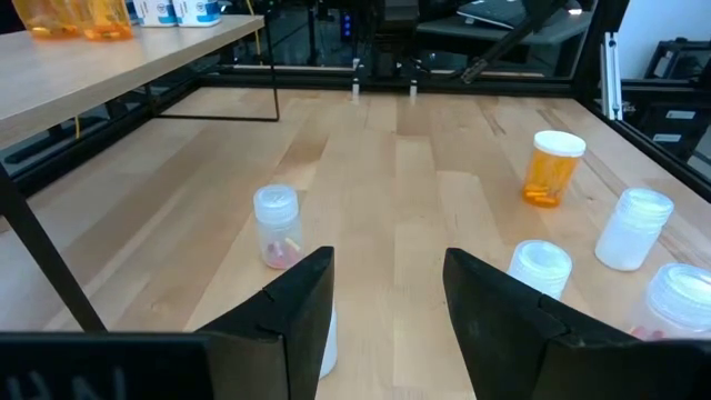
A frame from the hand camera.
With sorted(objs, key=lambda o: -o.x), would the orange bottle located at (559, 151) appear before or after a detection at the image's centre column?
before

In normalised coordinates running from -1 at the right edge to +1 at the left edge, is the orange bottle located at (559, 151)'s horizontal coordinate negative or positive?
negative

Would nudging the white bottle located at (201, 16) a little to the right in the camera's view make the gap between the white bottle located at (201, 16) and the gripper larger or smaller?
smaller

